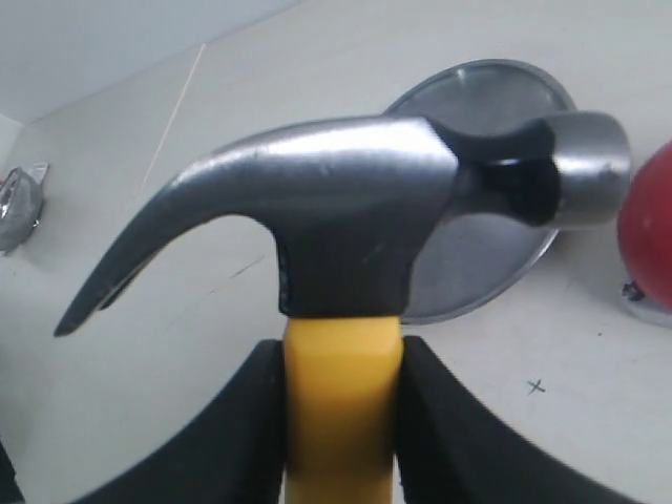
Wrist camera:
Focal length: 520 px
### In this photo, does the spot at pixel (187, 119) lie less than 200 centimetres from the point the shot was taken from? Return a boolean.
true

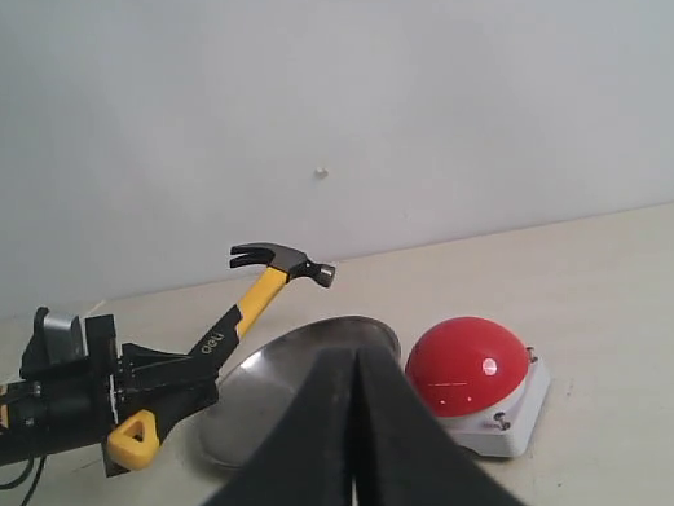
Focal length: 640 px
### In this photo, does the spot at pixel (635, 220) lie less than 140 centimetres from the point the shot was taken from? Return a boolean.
true

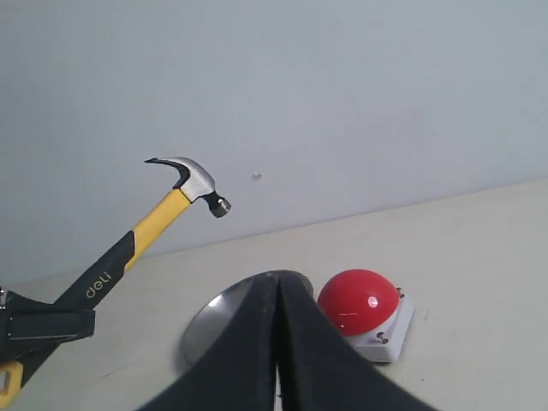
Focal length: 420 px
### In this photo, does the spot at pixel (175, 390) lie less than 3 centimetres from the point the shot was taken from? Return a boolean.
false

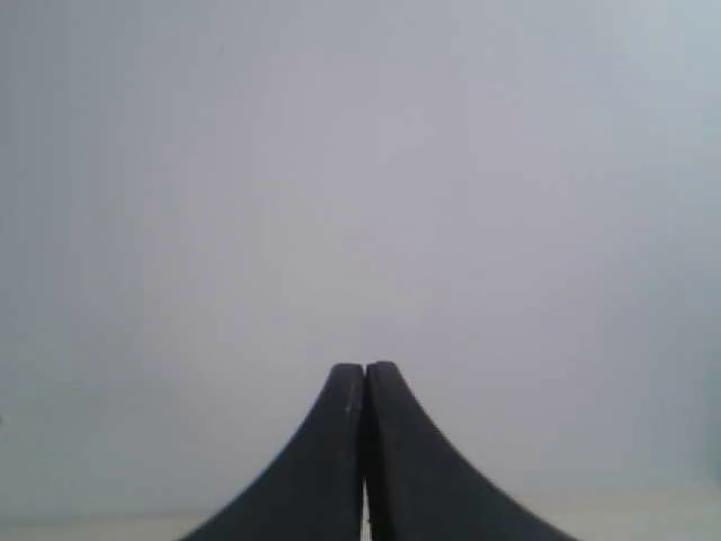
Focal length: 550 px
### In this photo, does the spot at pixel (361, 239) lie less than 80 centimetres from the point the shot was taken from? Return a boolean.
true

